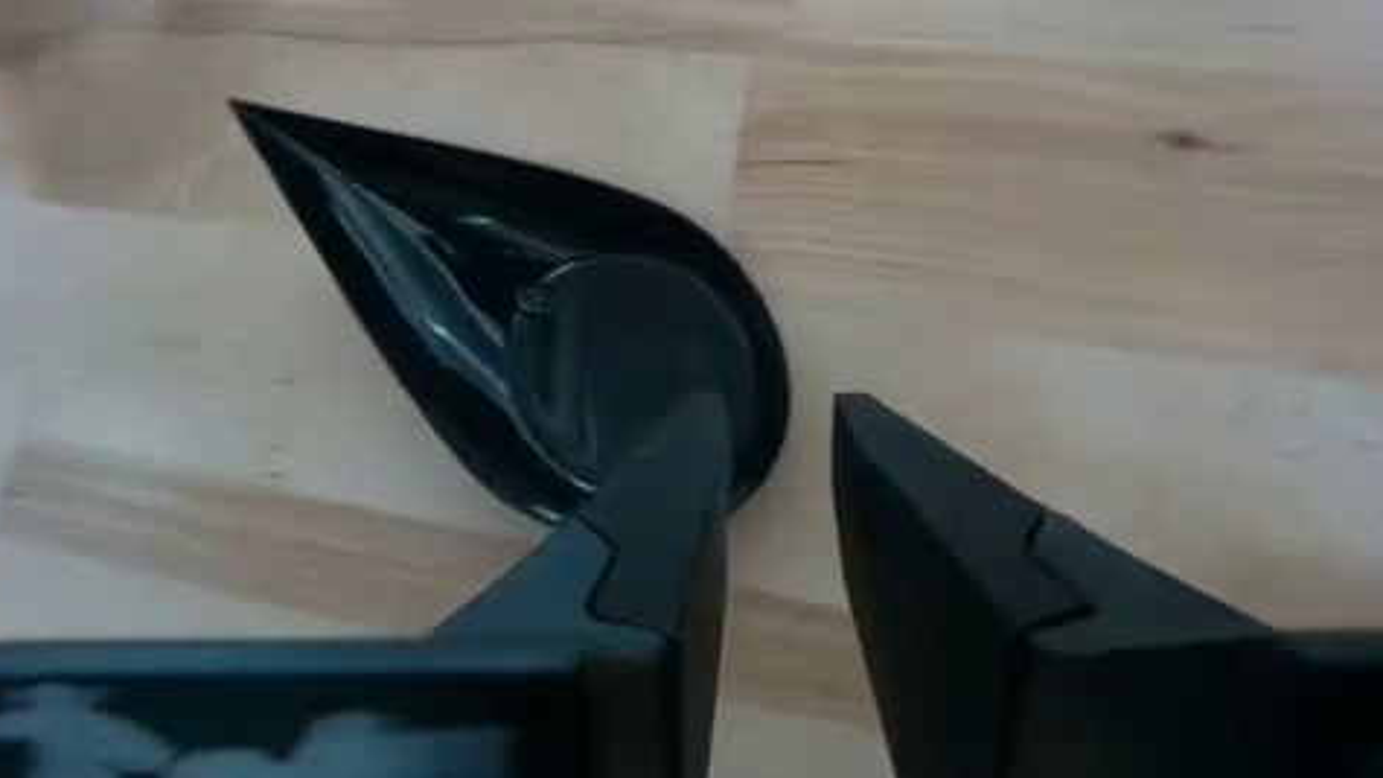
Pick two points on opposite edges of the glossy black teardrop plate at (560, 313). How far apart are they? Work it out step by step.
Real span ≈ 4.8 cm
Edge pixels: (460, 459), (536, 166)
Apparent span = sqrt((536 - 460)^2 + (459 - 166)^2) = 303 px
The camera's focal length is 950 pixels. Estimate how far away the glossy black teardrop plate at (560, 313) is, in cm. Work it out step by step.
Depth = focal length * real span / apparent span = 950 * 4.8 / 303 = 15.0 cm
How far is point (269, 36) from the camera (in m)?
0.17
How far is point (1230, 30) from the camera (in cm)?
14.1
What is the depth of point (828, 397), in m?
0.14
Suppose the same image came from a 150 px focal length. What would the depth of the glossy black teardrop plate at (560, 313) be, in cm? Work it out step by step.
Depth = focal length * real span / apparent span = 150 * 4.8 / 303 = 2.4 cm
